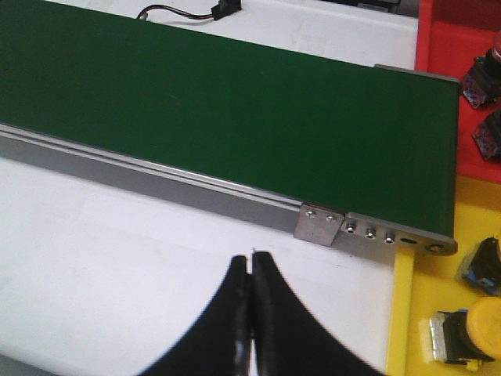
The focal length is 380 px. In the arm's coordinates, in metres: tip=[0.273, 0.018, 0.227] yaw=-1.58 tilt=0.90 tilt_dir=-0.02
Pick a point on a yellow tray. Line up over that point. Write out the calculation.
Yellow tray: at (427, 289)
Where the gripper would land: (254, 352)
Offset right in the picture ≈ 0.146 m
Offset up in the picture ≈ 0.055 m
Picture right, in the arm's axes = (cos(yaw), sin(yaw)) = (cos(-1.58), sin(-1.58)) = (-0.009, -1.000)
Picture up, in the arm's axes = (-sin(yaw), cos(yaw)) = (1.000, -0.009)
Move = offset right × picture right + offset up × picture up = 0.146 × (-0.009, -1.000) + 0.055 × (1.000, -0.009) = (0.054, -0.146) m
Target = tip + move = (0.273, 0.018) + (0.054, -0.146) = (0.327, -0.128) m
Length of the move = √(0.054² + (-0.146)²) = 0.156 m
Lined up before moving (within 0.02 m)? 0.156 ≥ 0.02, so no
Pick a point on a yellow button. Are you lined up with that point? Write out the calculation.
Yellow button: at (484, 313)
Where the gripper would land: (254, 352)
Offset right in the picture ≈ 0.145 m
Offset up in the picture ≈ 0.019 m
Picture right, in the arm's axes = (cos(yaw), sin(yaw)) = (cos(-1.58), sin(-1.58)) = (-0.009, -1.000)
Picture up, in the arm's axes = (-sin(yaw), cos(yaw)) = (1.000, -0.009)
Move = offset right × picture right + offset up × picture up = 0.145 × (-0.009, -1.000) + 0.019 × (1.000, -0.009) = (0.018, -0.145) m
Target = tip + move = (0.273, 0.018) + (0.018, -0.145) = (0.291, -0.127) m
Length of the move = √(0.018² + (-0.145)²) = 0.146 m
Lined up (within 0.02 m)? 0.146 ≥ 0.02, so no
